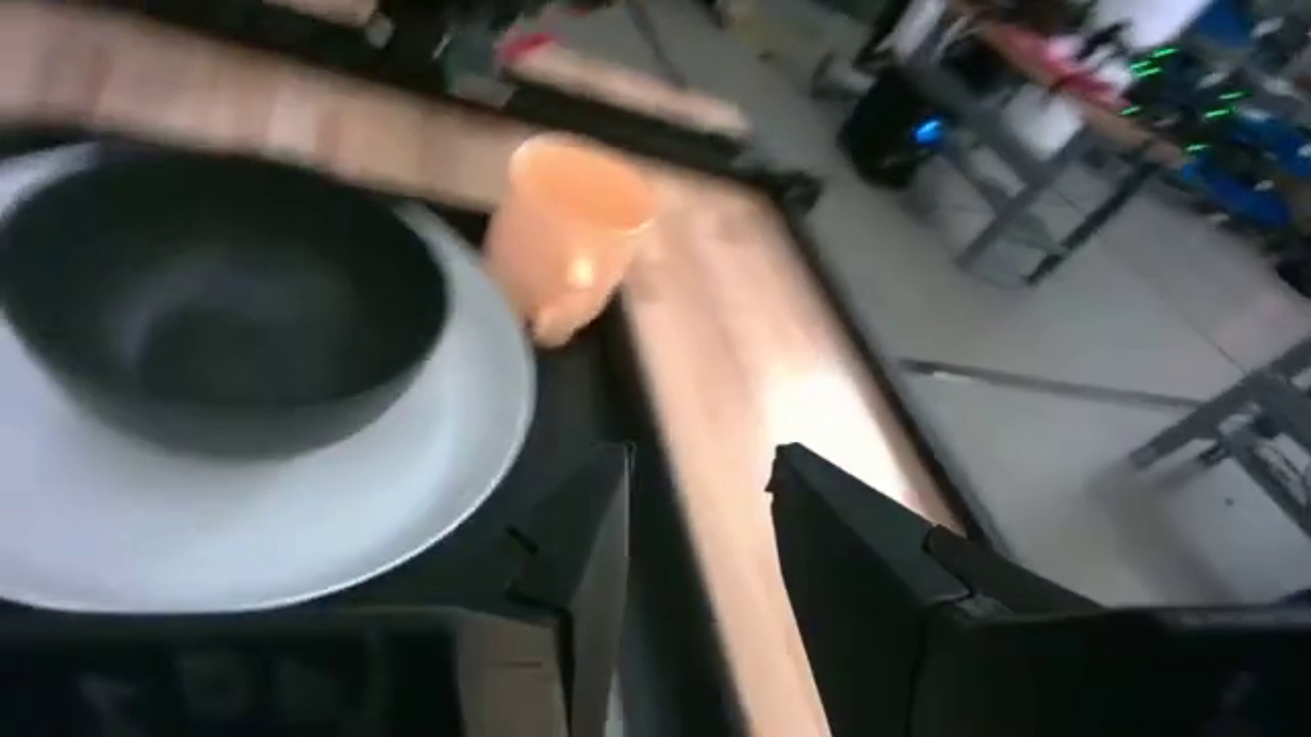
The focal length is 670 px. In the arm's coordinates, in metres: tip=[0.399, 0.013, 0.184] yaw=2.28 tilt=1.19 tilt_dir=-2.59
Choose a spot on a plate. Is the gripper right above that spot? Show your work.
Plate: pixel (308, 510)
Where the gripper would land: below the picture
Error right in the picture: about -0.085 m
Error up in the picture: about 0.089 m
Picture right, in the arm's axes = (cos(yaw), sin(yaw)) = (cos(2.28), sin(2.28)) = (-0.651, 0.759)
Picture up, in the arm's axes = (-sin(yaw), cos(yaw)) = (-0.759, -0.651)
Move = error right * picture right + error up * picture up = -0.085 * (-0.651, 0.759) + 0.089 * (-0.759, -0.651) = (-0.012, -0.122) m
New position = tip + move = (0.399, 0.013) + (-0.012, -0.122) = (0.387, -0.109) m
Distance to move = sqrt((-0.012)^2 + (-0.122)^2) = 0.123 m
Lined up (within 0.02 m)? 0.123 >= 0.02, so no
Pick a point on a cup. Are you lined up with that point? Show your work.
Cup: pixel (570, 226)
Where the gripper would land: below the picture
Error right in the picture: about -0.010 m
Error up in the picture: about 0.240 m
Picture right, in the arm's axes = (cos(yaw), sin(yaw)) = (cos(2.28), sin(2.28)) = (-0.651, 0.759)
Picture up, in the arm's axes = (-sin(yaw), cos(yaw)) = (-0.759, -0.651)
Move = error right * picture right + error up * picture up = -0.010 * (-0.651, 0.759) + 0.240 * (-0.759, -0.651) = (-0.176, -0.164) m
New position = tip + move = (0.399, 0.013) + (-0.176, -0.164) = (0.223, -0.151) m
Distance to move = sqrt((-0.176)^2 + (-0.164)^2) = 0.241 m
Lined up (within 0.02 m)? 0.241 >= 0.02, so no
